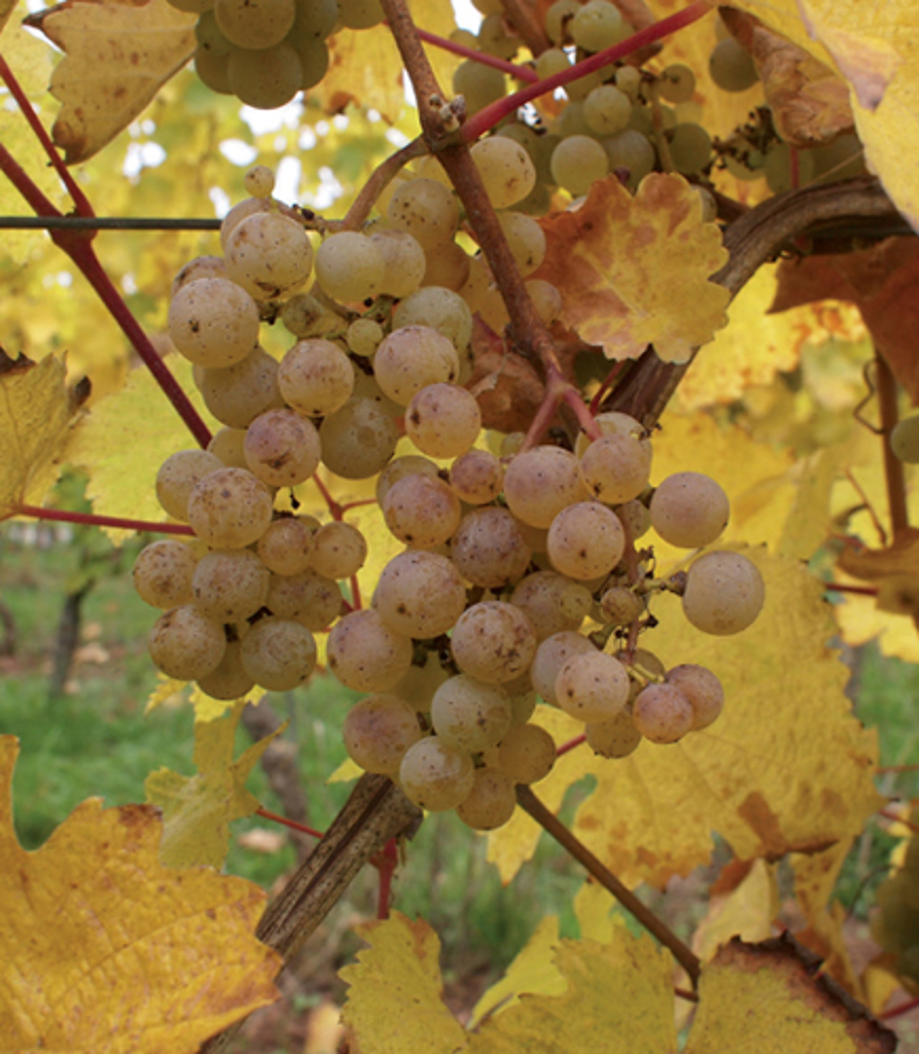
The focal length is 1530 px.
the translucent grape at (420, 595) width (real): 0.5 in.
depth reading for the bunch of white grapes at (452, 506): 9.5 in.
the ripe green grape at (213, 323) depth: 9.4 in.
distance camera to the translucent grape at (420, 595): 9.2 in.
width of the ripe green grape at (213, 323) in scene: 0.6 in.
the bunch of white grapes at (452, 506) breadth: 4.1 in.
